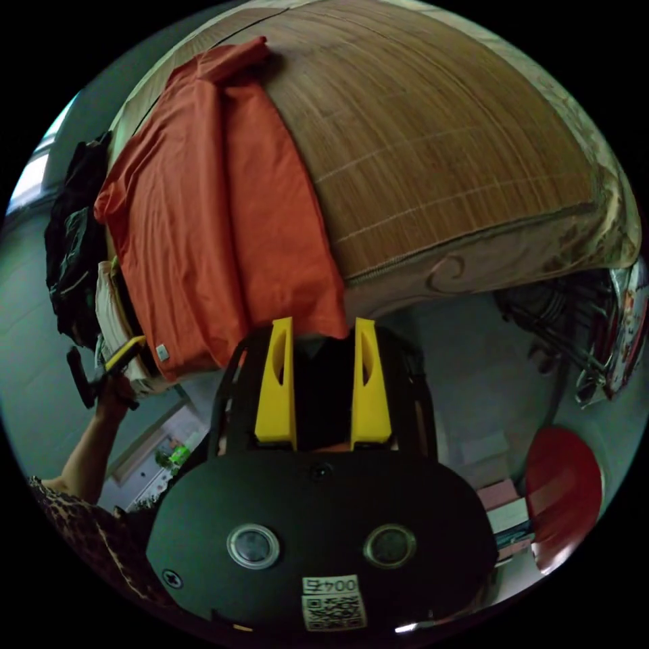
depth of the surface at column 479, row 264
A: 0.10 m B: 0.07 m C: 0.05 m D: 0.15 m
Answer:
D: 0.15 m
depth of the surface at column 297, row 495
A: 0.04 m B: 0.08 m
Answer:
A: 0.04 m
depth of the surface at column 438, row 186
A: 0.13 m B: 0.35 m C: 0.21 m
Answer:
A: 0.13 m
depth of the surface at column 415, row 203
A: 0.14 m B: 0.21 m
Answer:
A: 0.14 m
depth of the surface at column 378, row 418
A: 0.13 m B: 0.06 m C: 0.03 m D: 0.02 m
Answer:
B: 0.06 m
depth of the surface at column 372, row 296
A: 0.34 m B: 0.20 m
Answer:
B: 0.20 m
